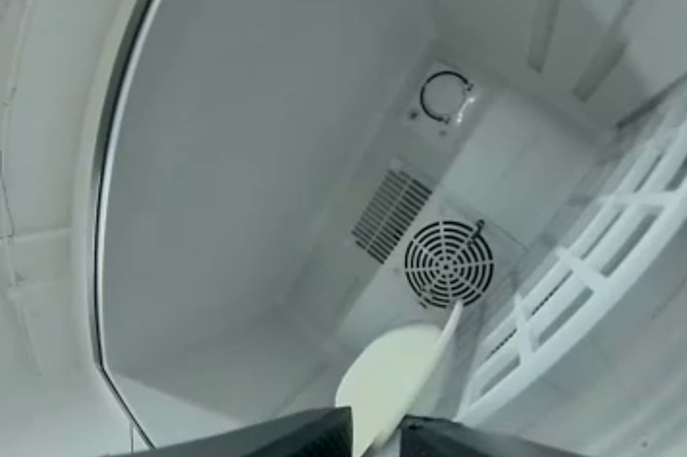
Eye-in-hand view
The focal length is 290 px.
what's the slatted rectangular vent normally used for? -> it's normally used to let air flow through.
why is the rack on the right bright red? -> it isn't red, the rack on the right is white.
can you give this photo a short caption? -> a gripper holds a pale, thin object inside a white compartment with vents and a rack.
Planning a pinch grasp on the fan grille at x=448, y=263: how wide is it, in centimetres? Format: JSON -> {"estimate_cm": 8.2}
